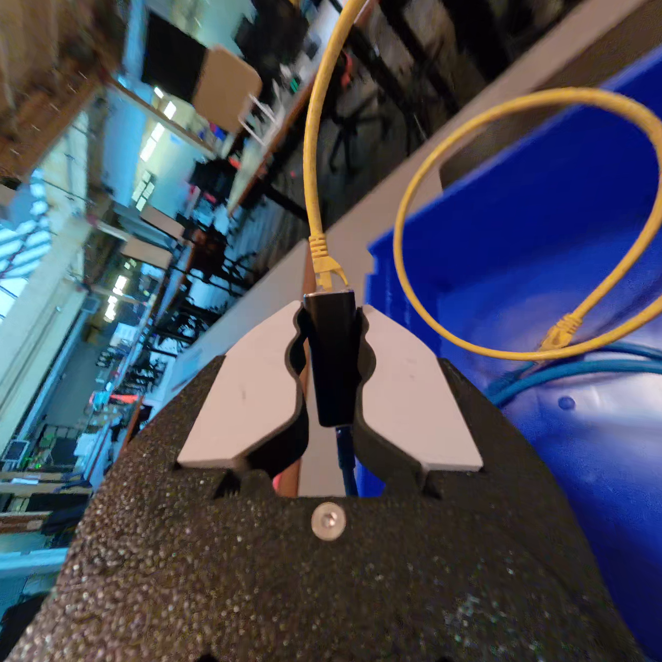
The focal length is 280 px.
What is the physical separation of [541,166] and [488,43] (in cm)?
53.5

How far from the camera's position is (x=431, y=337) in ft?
0.93

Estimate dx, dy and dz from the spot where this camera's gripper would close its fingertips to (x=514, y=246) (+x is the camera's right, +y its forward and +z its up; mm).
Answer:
(161, 100, 63)

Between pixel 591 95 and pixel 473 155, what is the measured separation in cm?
21.9

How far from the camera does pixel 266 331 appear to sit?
105 mm

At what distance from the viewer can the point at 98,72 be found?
497.9cm

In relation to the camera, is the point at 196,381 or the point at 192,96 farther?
the point at 192,96

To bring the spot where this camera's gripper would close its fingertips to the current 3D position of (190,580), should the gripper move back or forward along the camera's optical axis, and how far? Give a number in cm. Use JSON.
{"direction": "back", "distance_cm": 10.1}

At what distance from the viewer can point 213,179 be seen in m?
3.91

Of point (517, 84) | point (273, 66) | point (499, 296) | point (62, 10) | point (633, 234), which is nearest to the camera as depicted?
point (633, 234)

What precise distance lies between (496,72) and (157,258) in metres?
2.51

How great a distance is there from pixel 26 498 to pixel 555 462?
21.024 feet

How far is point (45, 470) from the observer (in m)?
4.22

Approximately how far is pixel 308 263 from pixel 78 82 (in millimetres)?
7290

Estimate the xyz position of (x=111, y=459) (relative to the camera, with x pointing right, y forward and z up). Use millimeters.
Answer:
(-1743, 2203, -1019)

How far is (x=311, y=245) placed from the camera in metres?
0.12

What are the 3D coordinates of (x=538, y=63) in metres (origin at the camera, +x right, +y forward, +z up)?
(0.233, 0.312, 0.300)

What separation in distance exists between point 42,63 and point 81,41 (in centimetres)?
103.7

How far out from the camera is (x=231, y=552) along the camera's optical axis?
45 millimetres

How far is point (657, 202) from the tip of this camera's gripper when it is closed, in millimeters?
178

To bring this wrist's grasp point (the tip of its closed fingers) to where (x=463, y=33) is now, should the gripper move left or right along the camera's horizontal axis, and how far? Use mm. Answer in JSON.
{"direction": "right", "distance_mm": 231}

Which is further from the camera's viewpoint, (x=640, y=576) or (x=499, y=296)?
(x=499, y=296)

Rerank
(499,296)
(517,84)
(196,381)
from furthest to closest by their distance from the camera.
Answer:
(517,84)
(499,296)
(196,381)

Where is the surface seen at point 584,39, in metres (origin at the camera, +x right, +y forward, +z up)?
(0.254, 0.278, 0.292)

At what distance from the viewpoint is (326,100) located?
1.72 meters

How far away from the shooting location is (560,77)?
28.5 cm

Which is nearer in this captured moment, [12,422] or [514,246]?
[514,246]
